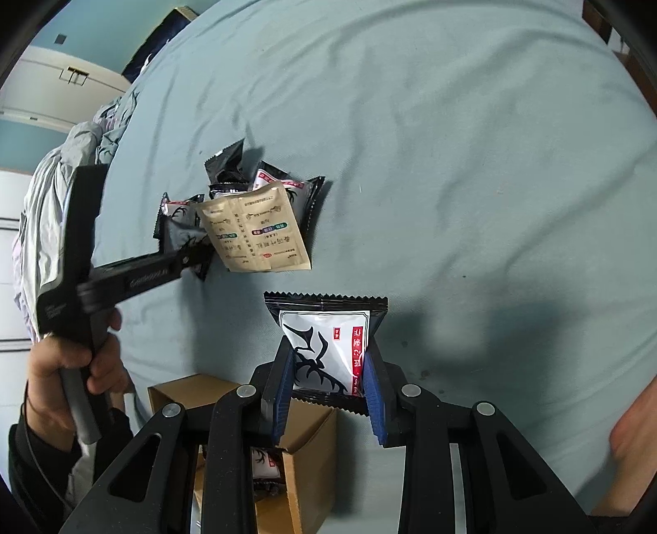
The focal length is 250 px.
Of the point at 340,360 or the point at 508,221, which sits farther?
the point at 508,221

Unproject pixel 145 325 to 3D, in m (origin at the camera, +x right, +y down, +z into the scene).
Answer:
(-0.286, 0.087, 0.321)

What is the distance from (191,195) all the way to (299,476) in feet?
1.05

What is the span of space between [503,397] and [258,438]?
0.461ft

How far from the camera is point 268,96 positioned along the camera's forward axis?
0.815 ft

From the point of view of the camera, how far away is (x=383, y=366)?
9.0 centimetres

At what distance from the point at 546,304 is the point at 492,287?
0.04 meters

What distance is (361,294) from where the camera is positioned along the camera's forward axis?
170 millimetres

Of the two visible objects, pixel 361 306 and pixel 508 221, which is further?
pixel 508 221

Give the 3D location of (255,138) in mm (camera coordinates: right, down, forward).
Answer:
(-78, -139, 245)

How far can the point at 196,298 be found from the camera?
0.26 meters

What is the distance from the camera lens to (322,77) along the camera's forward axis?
0.701 ft

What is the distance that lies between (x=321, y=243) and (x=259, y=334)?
0.306ft

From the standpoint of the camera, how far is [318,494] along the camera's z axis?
0.14 meters

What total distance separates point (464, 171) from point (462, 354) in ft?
0.38

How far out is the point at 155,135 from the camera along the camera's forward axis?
35.7 cm

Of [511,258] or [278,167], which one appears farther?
[278,167]

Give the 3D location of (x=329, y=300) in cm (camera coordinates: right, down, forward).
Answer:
(0.0, 1.4, 10.5)

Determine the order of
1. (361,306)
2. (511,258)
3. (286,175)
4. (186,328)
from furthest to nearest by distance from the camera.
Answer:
(186,328)
(286,175)
(511,258)
(361,306)

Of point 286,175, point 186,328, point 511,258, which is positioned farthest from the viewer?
point 186,328

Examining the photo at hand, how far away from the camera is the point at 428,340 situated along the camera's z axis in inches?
5.70

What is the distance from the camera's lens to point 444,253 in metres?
0.15

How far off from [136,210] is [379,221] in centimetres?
42.9
